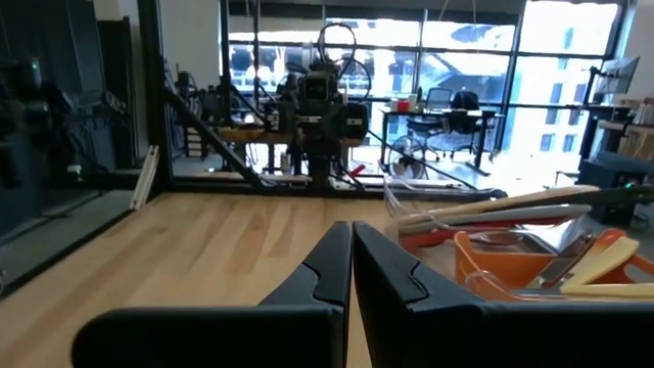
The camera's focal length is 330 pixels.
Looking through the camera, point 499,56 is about 406.6 cm away.
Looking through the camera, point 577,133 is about 408.2 cm away.
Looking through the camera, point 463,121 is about 411.5 cm away.
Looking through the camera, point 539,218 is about 43.6 cm away.
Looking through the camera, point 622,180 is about 273.8 cm away.
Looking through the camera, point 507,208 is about 47.1 cm away.
